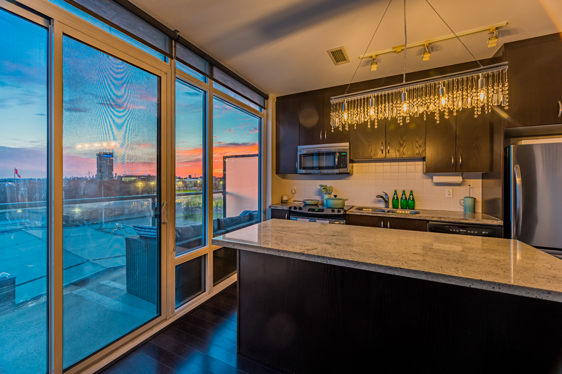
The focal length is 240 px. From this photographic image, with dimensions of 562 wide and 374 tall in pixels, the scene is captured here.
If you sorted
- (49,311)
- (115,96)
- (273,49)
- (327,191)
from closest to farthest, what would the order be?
(49,311) → (115,96) → (273,49) → (327,191)

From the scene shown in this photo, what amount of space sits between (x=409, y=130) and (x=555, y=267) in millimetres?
2350

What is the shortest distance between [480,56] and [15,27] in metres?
3.96

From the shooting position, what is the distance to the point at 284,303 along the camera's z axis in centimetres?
153

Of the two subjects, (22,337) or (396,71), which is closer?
(22,337)

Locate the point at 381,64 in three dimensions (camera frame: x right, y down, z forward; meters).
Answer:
(1.18, -1.44, 2.82)

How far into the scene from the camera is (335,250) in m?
1.29

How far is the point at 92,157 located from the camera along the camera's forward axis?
1.64 m

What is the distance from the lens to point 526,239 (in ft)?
7.44

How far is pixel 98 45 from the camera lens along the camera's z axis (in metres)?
1.66

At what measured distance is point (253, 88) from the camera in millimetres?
3459

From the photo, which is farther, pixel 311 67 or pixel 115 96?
pixel 311 67

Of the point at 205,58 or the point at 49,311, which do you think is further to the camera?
the point at 205,58

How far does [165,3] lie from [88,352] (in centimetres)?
260

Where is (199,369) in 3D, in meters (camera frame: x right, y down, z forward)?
(-0.56, 1.25, 1.64)

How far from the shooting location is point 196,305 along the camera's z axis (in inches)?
96.0

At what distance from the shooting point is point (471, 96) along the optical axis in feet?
5.38

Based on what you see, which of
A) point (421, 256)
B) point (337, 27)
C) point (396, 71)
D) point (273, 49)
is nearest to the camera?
point (421, 256)

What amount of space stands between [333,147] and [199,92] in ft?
6.35

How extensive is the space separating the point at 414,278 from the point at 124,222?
6.52ft

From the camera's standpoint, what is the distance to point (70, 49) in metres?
1.53

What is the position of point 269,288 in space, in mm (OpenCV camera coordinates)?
(-77, 673, 1579)

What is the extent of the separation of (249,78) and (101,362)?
3.25m
